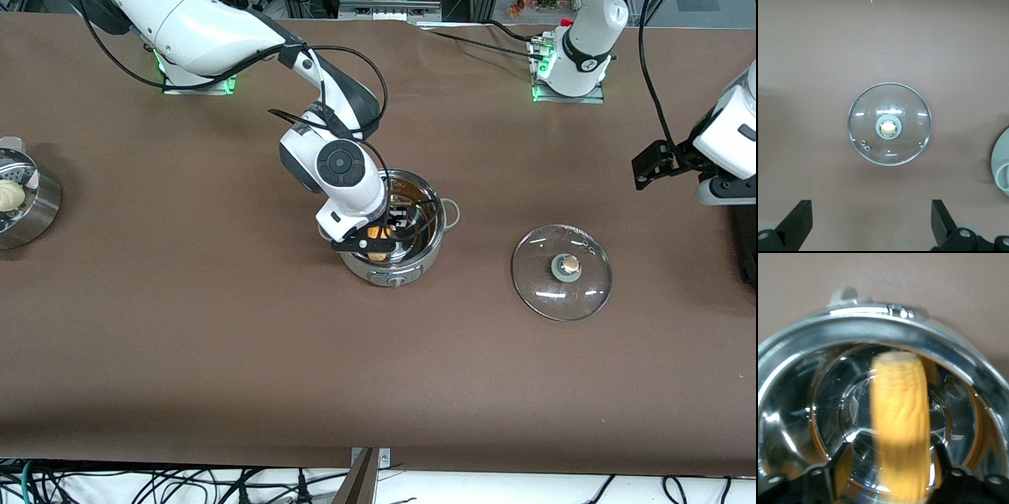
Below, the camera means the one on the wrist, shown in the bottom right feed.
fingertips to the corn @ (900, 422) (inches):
0 to the right, 1 up and 0 back
